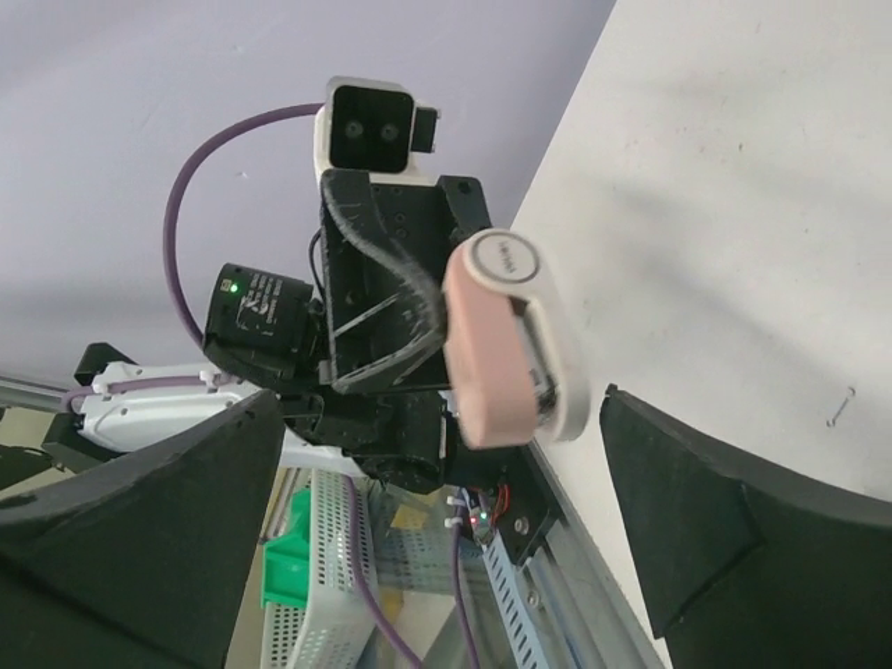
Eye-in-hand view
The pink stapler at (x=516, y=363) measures 3.7 cm across.
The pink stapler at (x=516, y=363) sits 14.3 cm from the camera.
